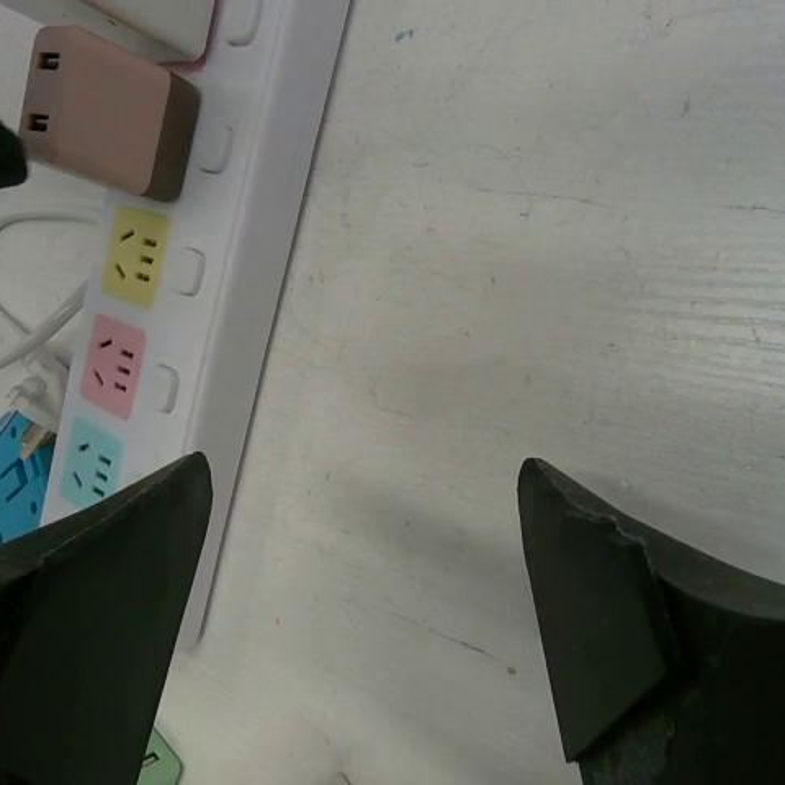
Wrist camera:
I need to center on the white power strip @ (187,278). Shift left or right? Left
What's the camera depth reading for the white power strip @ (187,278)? About 8.5 inches
